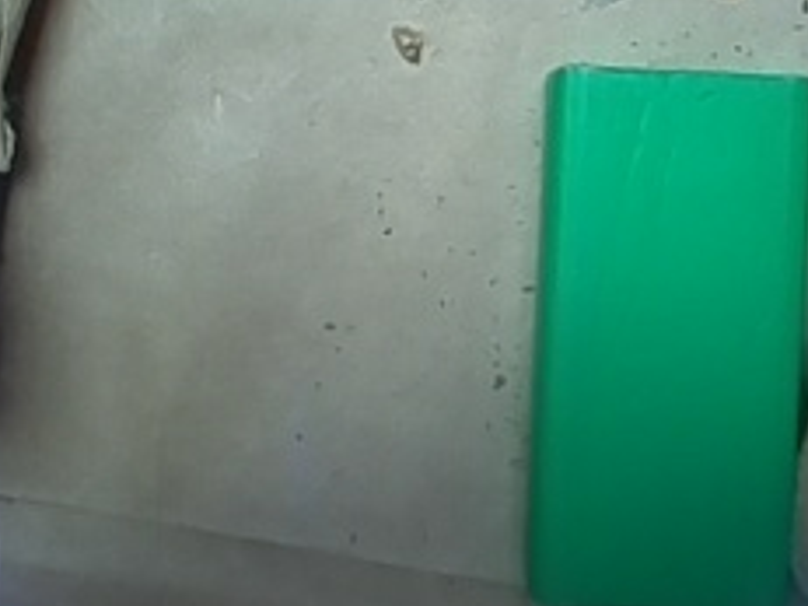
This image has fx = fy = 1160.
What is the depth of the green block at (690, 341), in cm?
12.8
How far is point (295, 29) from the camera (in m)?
0.14
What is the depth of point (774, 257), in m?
0.13
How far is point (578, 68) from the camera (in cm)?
12.9
